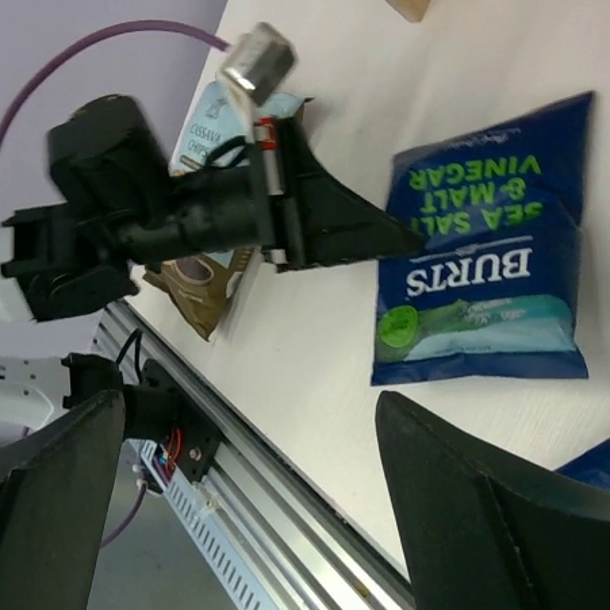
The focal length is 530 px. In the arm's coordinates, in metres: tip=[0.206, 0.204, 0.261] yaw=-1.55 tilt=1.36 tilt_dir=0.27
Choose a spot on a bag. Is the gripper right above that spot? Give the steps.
Bag: at (484, 303)
Where the gripper would land: (585, 464)
Gap right in the image ≈ -0.021 m
Gap up in the image ≈ 0.095 m
Image right, in the arm's axes = (cos(yaw), sin(yaw)) = (cos(-1.55), sin(-1.55)) = (0.021, -1.000)
Image up, in the arm's axes = (-sin(yaw), cos(yaw)) = (1.000, 0.021)
Move = gap right * image right + gap up * image up = -0.021 * (0.021, -1.000) + 0.095 * (1.000, 0.021) = (0.095, 0.023) m
Goal = tip + move = (0.206, 0.204) + (0.095, 0.023) = (0.301, 0.227) m
Length of the move = sqrt(0.095^2 + 0.023^2) = 0.098 m
Lined up (within 0.02 m)? 0.098 >= 0.02, so no
